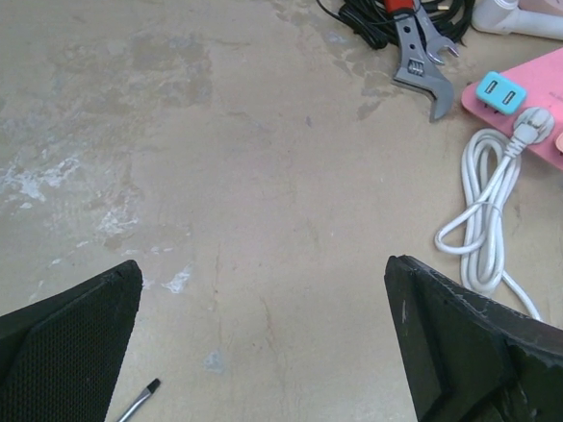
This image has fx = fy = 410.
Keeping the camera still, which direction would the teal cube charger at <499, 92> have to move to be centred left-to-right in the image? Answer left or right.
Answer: Left
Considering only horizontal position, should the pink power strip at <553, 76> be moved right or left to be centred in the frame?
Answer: Left
